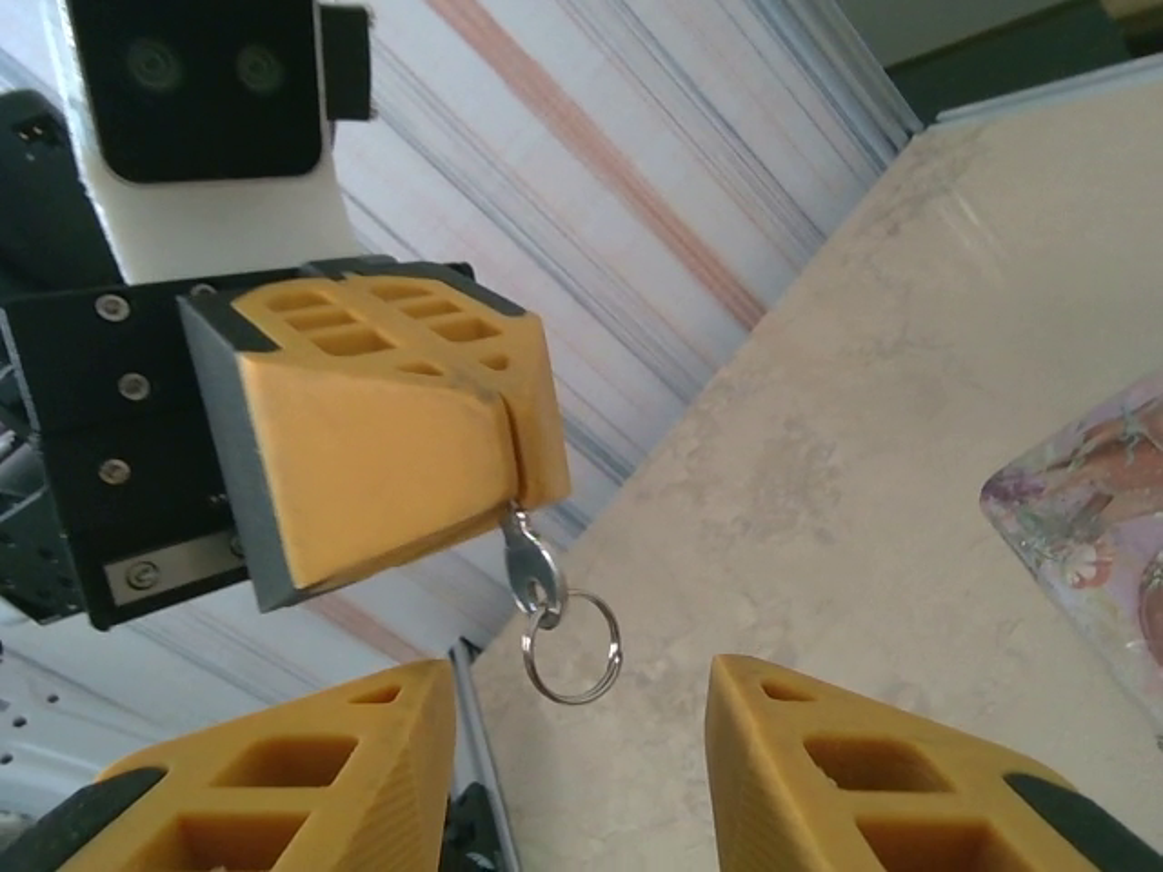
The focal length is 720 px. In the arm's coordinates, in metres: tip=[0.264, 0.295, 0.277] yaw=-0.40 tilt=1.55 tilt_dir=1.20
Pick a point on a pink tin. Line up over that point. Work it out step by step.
Pink tin: at (1091, 527)
Where the gripper would land: below the image
Offset right in the image ≈ 0.074 m
Offset up in the image ≈ 0.136 m
Image right, in the arm's axes = (cos(yaw), sin(yaw)) = (cos(-0.40), sin(-0.40)) = (0.921, -0.389)
Image up, in the arm's axes = (-sin(yaw), cos(yaw)) = (0.389, 0.921)
Move = offset right * image right + offset up * image up = 0.074 * (0.921, -0.389) + 0.136 * (0.389, 0.921) = (0.121, 0.096) m
New position = tip + move = (0.264, 0.295) + (0.121, 0.096) = (0.385, 0.391) m
Distance to move = sqrt(0.121^2 + 0.096^2) = 0.154 m
Lined up already (within 0.02 m)? 0.154 >= 0.02, so no
